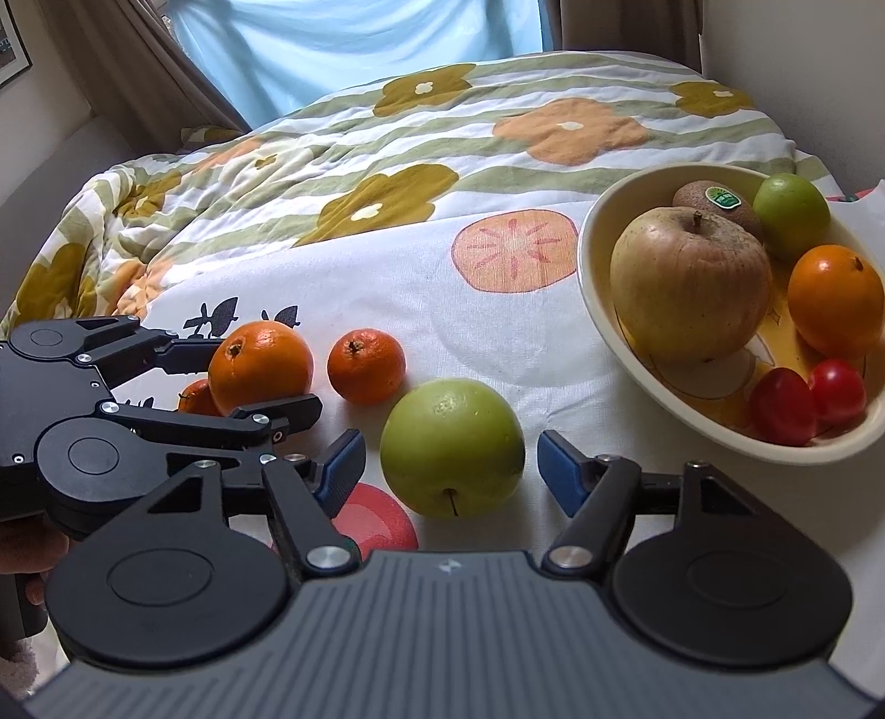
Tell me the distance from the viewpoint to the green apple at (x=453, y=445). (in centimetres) 12.0 cm.
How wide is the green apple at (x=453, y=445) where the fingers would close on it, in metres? 0.047 m.
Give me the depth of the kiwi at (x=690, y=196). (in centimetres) 19.4 cm.
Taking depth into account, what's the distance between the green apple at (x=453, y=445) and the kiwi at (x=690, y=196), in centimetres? 19.1 cm.
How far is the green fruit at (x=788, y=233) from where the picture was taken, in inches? 6.6 in.
